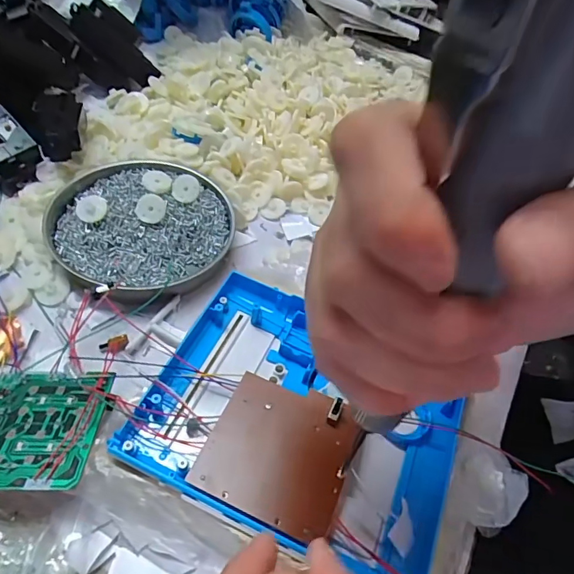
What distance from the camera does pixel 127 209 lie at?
1.223ft

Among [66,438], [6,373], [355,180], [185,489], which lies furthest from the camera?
[6,373]

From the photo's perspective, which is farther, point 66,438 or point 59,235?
point 59,235

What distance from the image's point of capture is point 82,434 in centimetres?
24.5

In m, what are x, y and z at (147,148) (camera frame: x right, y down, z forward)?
(-0.123, -0.121, 0.405)

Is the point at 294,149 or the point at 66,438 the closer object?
the point at 66,438

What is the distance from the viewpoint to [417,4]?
24.65 inches

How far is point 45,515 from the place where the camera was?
24.3 cm

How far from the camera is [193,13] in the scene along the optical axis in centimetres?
57.0

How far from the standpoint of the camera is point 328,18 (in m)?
0.616

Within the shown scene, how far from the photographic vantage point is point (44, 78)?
1.426 feet

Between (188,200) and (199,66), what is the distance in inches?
6.79

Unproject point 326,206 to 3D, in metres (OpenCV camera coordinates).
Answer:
(0.035, -0.072, 0.413)

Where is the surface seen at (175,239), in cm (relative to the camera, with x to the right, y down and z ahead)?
(-8.9, -3.8, 37.0)

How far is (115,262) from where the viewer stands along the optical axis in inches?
13.70

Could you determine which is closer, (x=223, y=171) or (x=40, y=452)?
(x=40, y=452)

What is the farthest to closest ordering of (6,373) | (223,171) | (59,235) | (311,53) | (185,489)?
1. (311,53)
2. (223,171)
3. (59,235)
4. (6,373)
5. (185,489)

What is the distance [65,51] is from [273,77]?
20.2cm

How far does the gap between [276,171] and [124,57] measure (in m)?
0.199

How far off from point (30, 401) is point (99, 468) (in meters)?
0.064

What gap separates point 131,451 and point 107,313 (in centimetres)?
12.1

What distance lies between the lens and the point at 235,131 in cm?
42.4

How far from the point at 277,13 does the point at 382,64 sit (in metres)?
0.157
